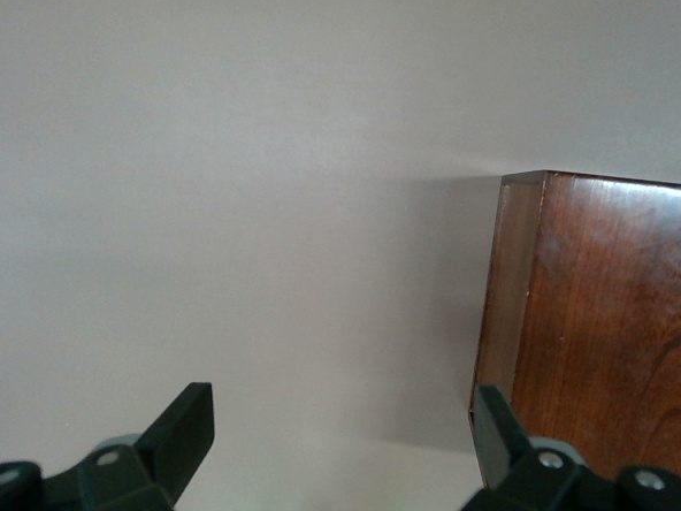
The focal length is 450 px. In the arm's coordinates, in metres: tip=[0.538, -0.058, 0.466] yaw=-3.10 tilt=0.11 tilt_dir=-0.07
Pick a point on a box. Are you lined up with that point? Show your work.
Box: at (622, 327)
Going straight down, the gripper lands at: (400, 257)
Offset right in the picture ≈ 0.213 m
Offset up in the picture ≈ -0.040 m
Picture right, in the arm's axes = (cos(yaw), sin(yaw)) = (cos(-3.10), sin(-3.10)) = (-0.999, -0.042)
Picture up, in the arm's axes = (-sin(yaw), cos(yaw)) = (0.042, -0.999)
Move = offset right × picture right + offset up × picture up = 0.213 × (-0.999, -0.042) + (-0.040) × (0.042, -0.999) = (-0.214, 0.031) m
Target = tip + move = (0.538, -0.058) + (-0.214, 0.031) = (0.324, -0.027) m
Distance to move = √((-0.214)² + 0.031²) = 0.216 m
Lined up (within 0.02 m)? 0.216 ≥ 0.02, so no
